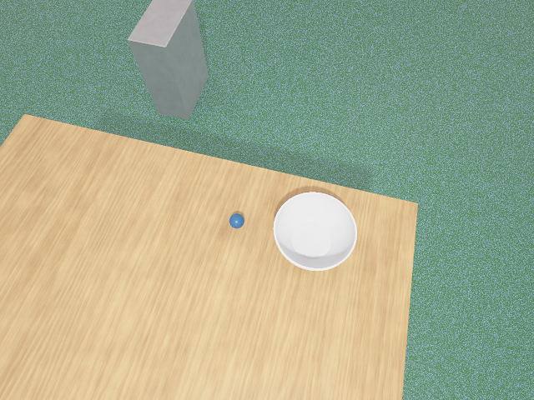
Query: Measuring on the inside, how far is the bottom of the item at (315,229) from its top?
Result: 7.5 cm
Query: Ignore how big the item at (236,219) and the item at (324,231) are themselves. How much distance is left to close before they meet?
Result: 8.8 cm
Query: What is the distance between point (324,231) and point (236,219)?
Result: 22.1 cm
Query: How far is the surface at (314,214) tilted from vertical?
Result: 41°
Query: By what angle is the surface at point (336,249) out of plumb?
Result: 40°
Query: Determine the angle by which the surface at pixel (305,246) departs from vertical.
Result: 90°
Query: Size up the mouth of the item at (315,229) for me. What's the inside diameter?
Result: 18.3 cm
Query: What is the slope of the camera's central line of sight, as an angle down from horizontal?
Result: 64°
